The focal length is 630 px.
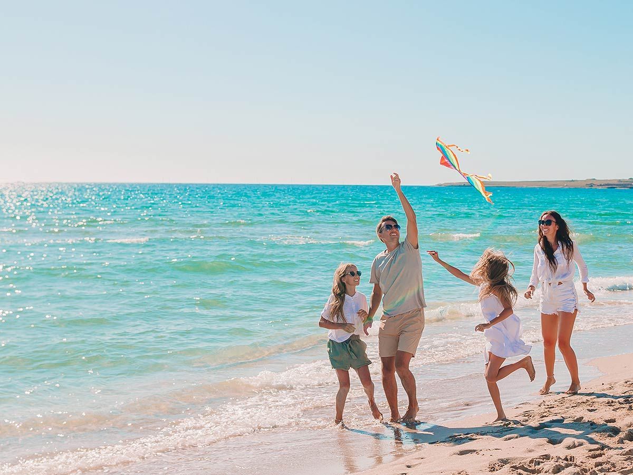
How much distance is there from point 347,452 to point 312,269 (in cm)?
1277

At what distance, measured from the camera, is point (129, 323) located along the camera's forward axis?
10895 mm

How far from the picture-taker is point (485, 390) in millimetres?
6965

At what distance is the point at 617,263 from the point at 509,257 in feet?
11.0

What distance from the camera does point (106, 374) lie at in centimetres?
805

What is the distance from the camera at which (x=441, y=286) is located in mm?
15267

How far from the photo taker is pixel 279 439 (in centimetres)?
571

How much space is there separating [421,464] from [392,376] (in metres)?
1.30

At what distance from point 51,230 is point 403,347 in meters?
30.1

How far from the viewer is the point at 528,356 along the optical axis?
5535 millimetres

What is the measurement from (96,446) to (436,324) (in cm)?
684

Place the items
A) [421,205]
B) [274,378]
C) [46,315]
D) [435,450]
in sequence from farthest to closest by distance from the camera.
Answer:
[421,205], [46,315], [274,378], [435,450]

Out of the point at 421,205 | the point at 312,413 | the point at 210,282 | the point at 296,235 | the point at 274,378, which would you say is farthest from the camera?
the point at 421,205

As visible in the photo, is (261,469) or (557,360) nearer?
(261,469)

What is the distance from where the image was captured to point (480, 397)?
6.71 meters

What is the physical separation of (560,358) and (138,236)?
75.9 feet

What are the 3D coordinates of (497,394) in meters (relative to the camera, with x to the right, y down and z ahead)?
(1.56, 1.36, 5.48)

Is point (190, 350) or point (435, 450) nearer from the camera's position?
point (435, 450)

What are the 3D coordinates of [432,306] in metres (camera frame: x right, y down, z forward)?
(2.34, 1.40, 12.81)

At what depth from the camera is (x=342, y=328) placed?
218 inches

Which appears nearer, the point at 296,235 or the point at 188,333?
the point at 188,333

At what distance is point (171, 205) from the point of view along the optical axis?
57.4 meters

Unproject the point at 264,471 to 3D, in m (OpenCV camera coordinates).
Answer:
(-0.41, 1.86, 4.97)
